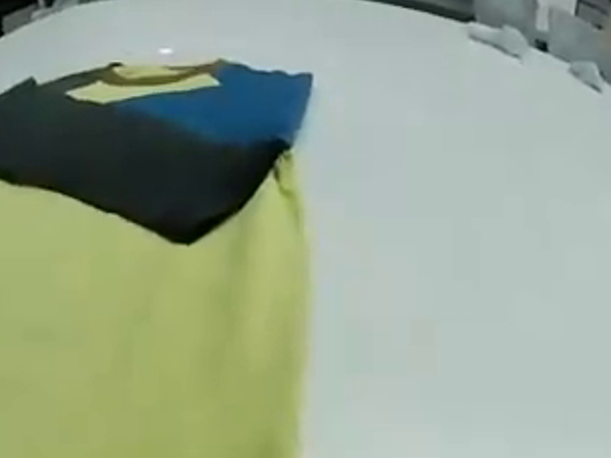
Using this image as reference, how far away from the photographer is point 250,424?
138 mm

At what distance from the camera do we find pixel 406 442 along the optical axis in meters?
0.141

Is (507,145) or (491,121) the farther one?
(491,121)

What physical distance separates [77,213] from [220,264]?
97mm

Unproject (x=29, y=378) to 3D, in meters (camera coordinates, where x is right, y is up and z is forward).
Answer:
(-0.113, -0.057, 0.139)

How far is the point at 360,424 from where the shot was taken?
14.5cm

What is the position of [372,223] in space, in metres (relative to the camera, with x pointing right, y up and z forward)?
(0.038, 0.004, 0.237)

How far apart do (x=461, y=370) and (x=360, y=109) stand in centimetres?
25.5

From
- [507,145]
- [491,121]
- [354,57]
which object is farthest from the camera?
[354,57]

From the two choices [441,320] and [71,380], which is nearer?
[71,380]

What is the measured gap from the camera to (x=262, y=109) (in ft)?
1.062

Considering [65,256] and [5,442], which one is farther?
[65,256]

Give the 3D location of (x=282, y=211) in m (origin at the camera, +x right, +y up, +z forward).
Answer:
(-0.012, 0.009, 0.227)

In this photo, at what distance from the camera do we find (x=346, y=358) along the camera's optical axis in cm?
16.7

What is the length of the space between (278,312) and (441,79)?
0.416 m

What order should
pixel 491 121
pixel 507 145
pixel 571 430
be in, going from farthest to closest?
1. pixel 491 121
2. pixel 507 145
3. pixel 571 430

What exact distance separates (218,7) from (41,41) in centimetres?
33.5

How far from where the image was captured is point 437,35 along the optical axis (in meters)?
0.724

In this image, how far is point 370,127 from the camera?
0.336 meters

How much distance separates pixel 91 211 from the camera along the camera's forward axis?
0.223 meters

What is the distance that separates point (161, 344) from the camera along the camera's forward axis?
16.1 centimetres

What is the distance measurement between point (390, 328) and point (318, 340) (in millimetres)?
34

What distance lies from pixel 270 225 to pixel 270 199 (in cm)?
2.1
